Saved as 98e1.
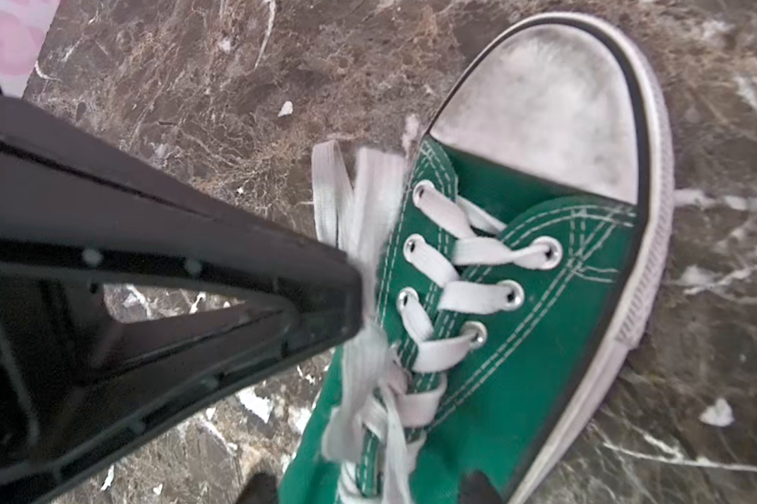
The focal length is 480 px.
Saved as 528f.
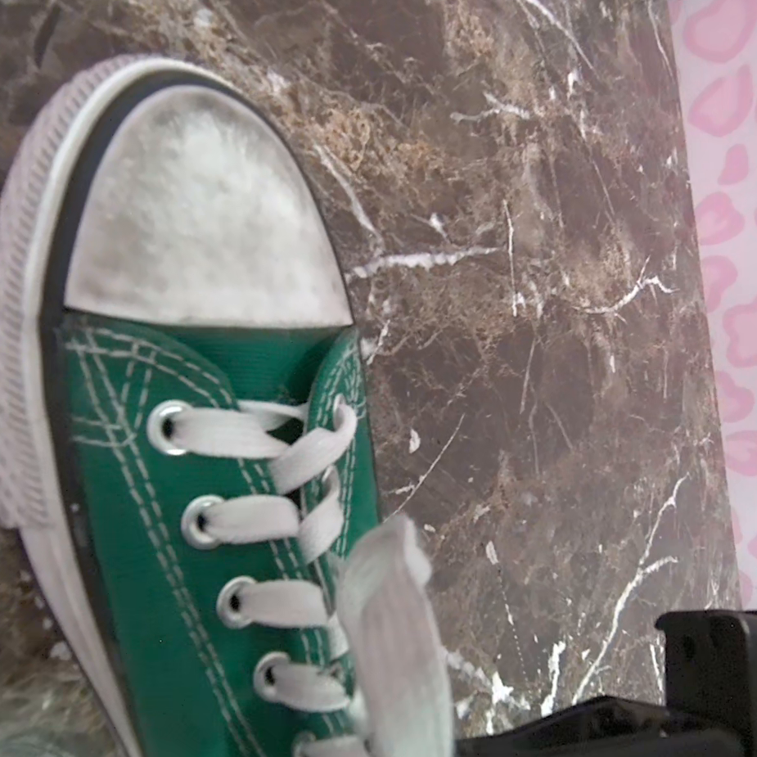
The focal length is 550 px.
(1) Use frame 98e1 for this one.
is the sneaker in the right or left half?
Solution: right
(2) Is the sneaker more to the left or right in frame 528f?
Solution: left
